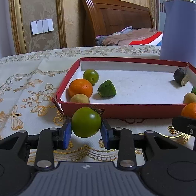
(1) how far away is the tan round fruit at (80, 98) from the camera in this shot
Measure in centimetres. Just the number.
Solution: 21.9
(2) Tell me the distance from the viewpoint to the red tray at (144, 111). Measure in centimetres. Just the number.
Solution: 19.3
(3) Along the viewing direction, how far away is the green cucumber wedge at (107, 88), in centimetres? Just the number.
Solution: 25.3
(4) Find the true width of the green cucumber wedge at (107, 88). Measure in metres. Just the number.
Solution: 0.032
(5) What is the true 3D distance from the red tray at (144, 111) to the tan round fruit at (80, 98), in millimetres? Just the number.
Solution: 99
